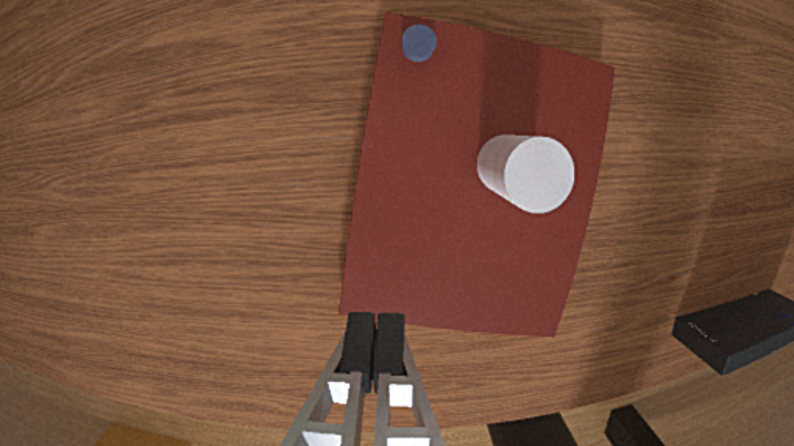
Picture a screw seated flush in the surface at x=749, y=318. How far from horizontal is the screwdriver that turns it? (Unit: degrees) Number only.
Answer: 0
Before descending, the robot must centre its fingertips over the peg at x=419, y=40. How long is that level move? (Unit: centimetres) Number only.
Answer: 11
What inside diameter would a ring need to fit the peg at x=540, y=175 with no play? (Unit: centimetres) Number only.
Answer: 3
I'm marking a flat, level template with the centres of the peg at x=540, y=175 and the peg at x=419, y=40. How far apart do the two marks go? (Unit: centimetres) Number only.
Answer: 8
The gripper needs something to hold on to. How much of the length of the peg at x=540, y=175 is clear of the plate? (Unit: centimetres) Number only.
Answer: 6
